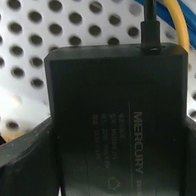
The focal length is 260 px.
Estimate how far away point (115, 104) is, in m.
0.107
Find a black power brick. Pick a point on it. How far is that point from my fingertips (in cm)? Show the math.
Where the fingertips would meet: pixel (121, 118), depth ≈ 14.9 cm
Black power brick: pixel (115, 94), depth ≈ 10.5 cm
Forward = object depth - fingertip depth = 10.5 - 14.9 = -4.4 cm
Right of the fingertips ≈ -0.1 cm
Down from the fingertips ≈ -1.6 cm
Distance = √(forward² + right² + down²) = √((-4.4)² + (-0.1)² + (-1.6)²) = 4.7 cm
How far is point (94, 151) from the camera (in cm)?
11.4
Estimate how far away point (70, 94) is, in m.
0.105
